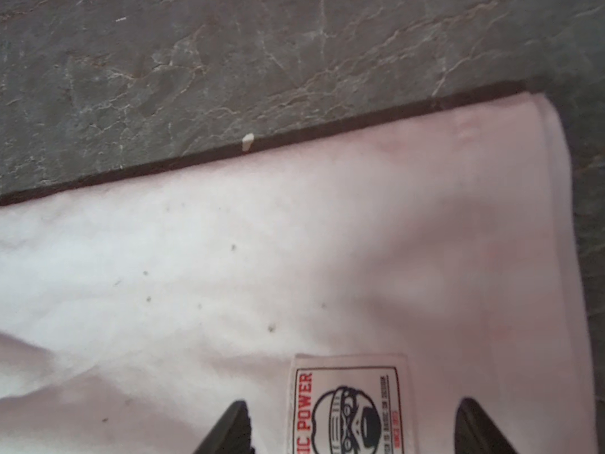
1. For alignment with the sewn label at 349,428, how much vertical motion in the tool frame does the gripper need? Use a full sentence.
In the gripper frame, the vertical correction needed to align with the sewn label at 349,428 is 2.9 centimetres down.
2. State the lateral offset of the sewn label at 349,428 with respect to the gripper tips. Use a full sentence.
Compared with the fingertips, the sewn label at 349,428 sits off to the side by 0.2 centimetres right.
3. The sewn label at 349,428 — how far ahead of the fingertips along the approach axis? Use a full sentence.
Along where the gripper points, the separation between its tips and the sewn label at 349,428 is 1.9 centimetres.
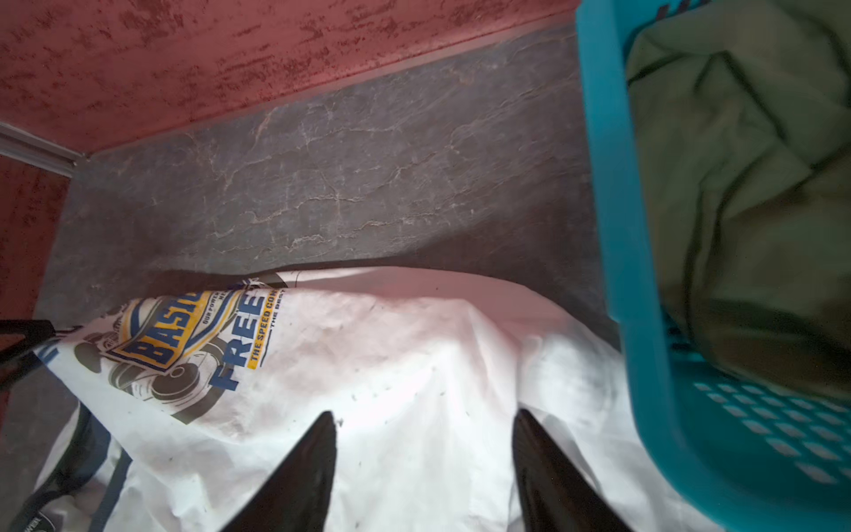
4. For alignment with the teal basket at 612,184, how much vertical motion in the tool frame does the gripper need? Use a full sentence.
In the gripper frame, the vertical correction needed to align with the teal basket at 612,184 is 5.8 centimetres up.
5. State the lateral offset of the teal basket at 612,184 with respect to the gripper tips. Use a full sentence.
Compared with the fingertips, the teal basket at 612,184 sits off to the side by 8.1 centimetres right.
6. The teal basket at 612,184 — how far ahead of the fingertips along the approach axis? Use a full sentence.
Along where the gripper points, the separation between its tips and the teal basket at 612,184 is 6.0 centimetres.
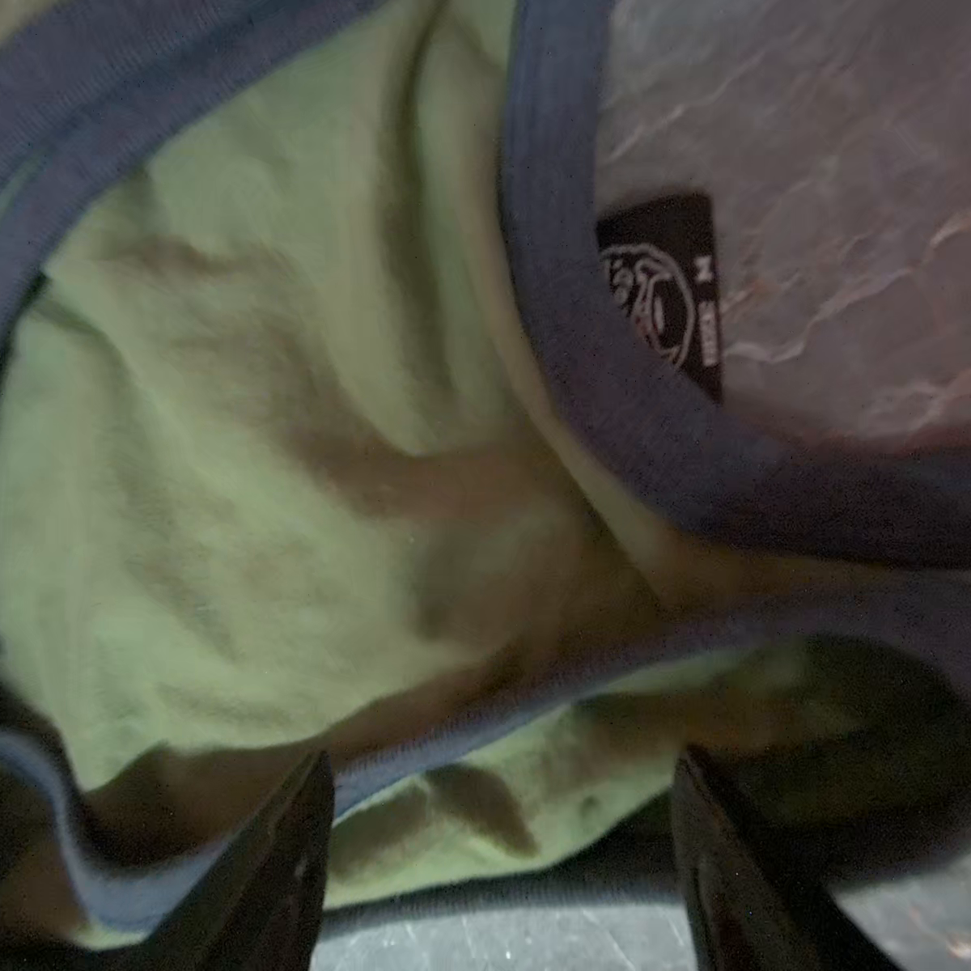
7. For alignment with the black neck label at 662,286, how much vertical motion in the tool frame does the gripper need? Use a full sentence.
In the gripper frame, the vertical correction needed to align with the black neck label at 662,286 is 7.1 centimetres up.
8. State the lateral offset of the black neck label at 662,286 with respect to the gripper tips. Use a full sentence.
Compared with the fingertips, the black neck label at 662,286 sits off to the side by 3.3 centimetres right.
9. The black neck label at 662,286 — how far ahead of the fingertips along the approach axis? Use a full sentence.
Along where the gripper points, the separation between its tips and the black neck label at 662,286 is 4.5 centimetres.
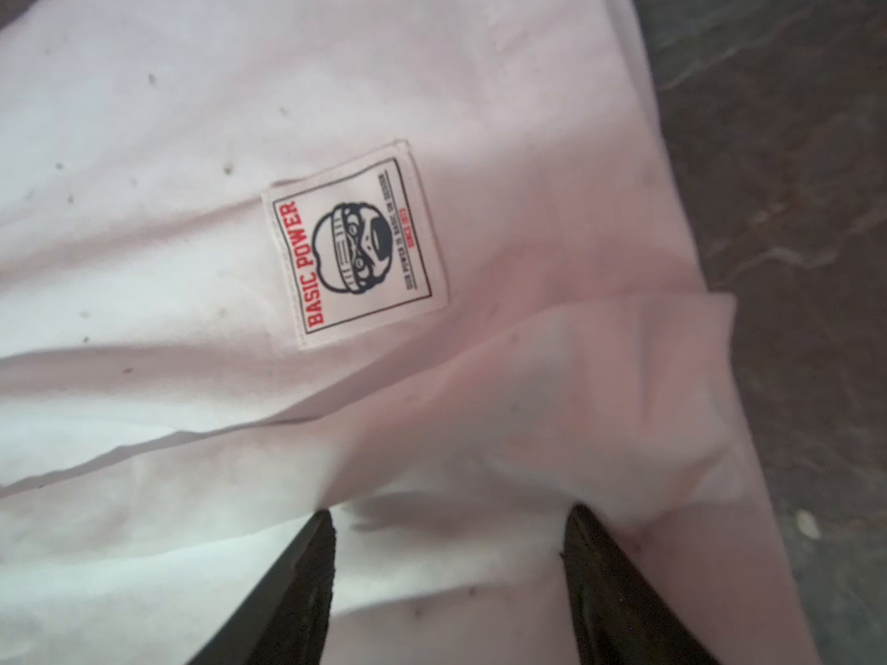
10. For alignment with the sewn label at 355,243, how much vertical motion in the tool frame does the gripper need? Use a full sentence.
In the gripper frame, the vertical correction needed to align with the sewn label at 355,243 is 5.7 centimetres up.
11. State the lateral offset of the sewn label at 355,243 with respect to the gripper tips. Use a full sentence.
Compared with the fingertips, the sewn label at 355,243 sits off to the side by 2.0 centimetres left.
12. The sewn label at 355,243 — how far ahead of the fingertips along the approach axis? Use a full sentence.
Along where the gripper points, the separation between its tips and the sewn label at 355,243 is 3.0 centimetres.
